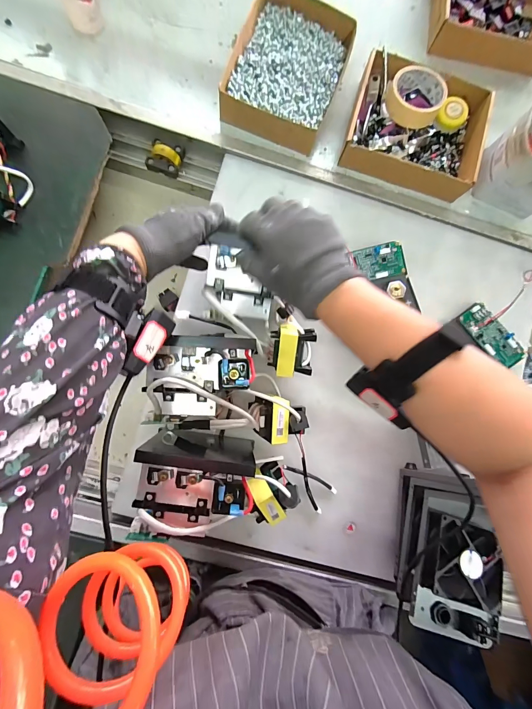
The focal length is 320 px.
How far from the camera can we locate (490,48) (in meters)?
0.60

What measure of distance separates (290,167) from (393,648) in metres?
0.61

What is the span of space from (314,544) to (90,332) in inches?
17.50

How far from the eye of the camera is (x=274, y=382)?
505 millimetres

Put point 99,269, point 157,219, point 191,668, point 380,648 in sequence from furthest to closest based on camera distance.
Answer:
point 157,219 > point 99,269 > point 380,648 > point 191,668

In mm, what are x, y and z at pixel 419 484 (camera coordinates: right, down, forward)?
(222, 188, 468)

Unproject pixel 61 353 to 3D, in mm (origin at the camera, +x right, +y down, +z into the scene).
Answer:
(-141, -1, 223)

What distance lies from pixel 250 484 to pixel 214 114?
1.977 ft

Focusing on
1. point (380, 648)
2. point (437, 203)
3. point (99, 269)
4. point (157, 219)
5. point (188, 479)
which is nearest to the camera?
point (380, 648)

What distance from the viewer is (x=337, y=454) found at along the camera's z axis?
0.53 m

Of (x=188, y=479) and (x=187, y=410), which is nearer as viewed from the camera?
(x=188, y=479)

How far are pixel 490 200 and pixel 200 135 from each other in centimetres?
51.7

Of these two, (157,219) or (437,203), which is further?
(437,203)

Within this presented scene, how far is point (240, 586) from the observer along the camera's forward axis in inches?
14.60

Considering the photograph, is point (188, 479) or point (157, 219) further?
point (188, 479)

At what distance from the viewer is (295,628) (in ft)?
0.71

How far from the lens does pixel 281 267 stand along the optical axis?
11.62 inches

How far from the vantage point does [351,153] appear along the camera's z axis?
53.1 cm

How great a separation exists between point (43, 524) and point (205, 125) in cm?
61.6

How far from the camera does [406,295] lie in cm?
52.1

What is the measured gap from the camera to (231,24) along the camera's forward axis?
0.56 meters

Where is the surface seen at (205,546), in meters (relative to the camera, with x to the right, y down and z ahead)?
(-0.088, 0.282, 0.475)

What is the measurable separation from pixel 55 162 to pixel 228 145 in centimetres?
27.0
